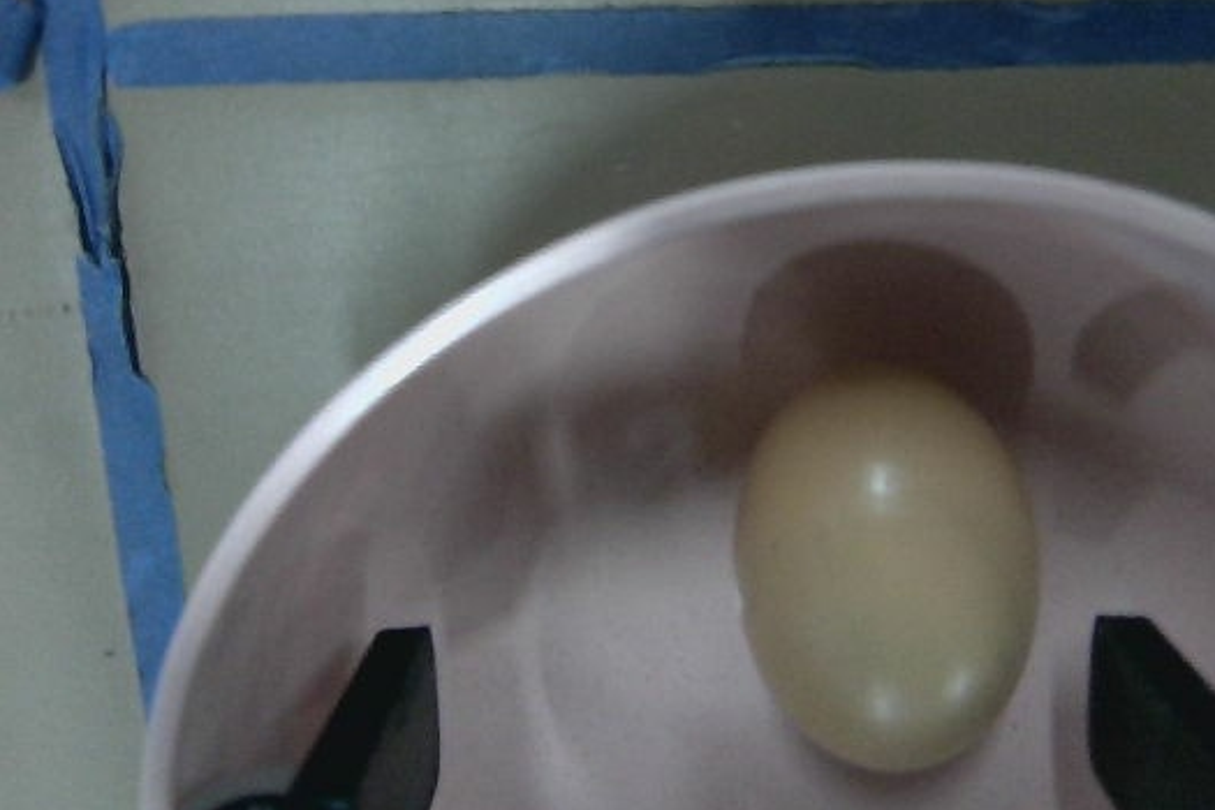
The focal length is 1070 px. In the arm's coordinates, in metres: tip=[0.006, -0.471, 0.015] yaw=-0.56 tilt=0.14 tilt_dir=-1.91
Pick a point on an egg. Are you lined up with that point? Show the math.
Egg: pixel (887, 554)
Spot straight below the gripper: (753, 651)
Gap right in the image ~ 0.016 m
Gap up in the image ~ 0.025 m
Image right, in the arm's axes = (cos(yaw), sin(yaw)) = (cos(-0.56), sin(-0.56)) = (0.847, -0.531)
Image up, in the arm's axes = (-sin(yaw), cos(yaw)) = (0.531, 0.847)
Move = gap right * image right + gap up * image up = 0.016 * (0.847, -0.531) + 0.025 * (0.531, 0.847) = (0.027, 0.013) m
Target = tip + move = (0.006, -0.471) + (0.027, 0.013) = (0.033, -0.458) m
Distance to move = sqrt(0.027**2 + 0.013**2) = 0.030 m
Lined up (within 0.02 m)? 0.030 >= 0.02, so no
